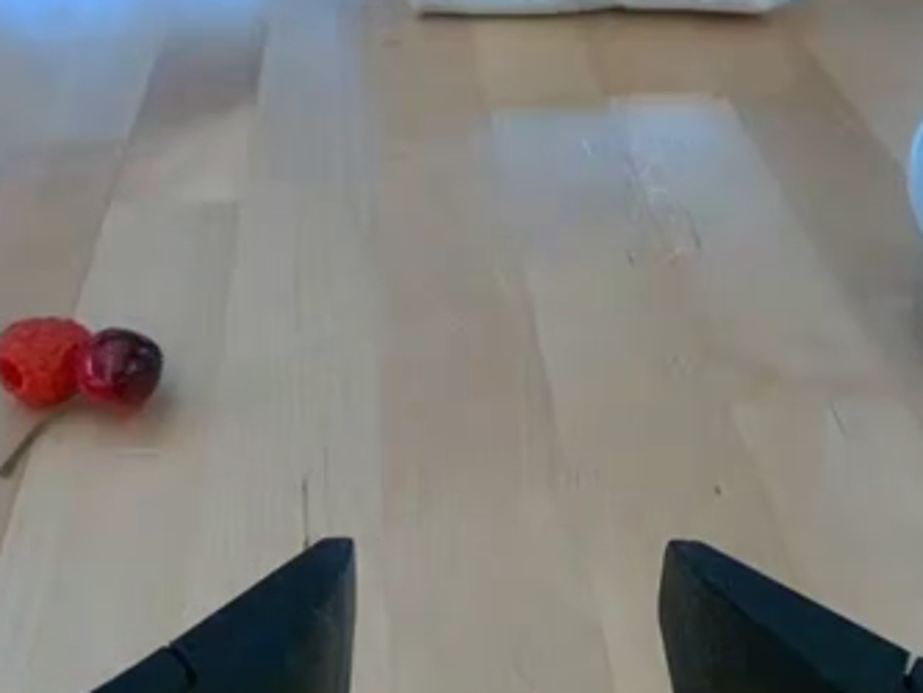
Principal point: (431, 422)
Query: Locate the red cherry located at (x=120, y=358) in 3D relative to the camera. Output x, y, z in centimeters, where the axes are x right, y up, z forward.
Result: -8.2, 1.7, 23.6
Query: Provide the 3D position vector of the red raspberry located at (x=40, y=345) in the camera's frame, axes x right, y up, z forward, in centimeters.
Result: -10.4, 2.1, 23.8
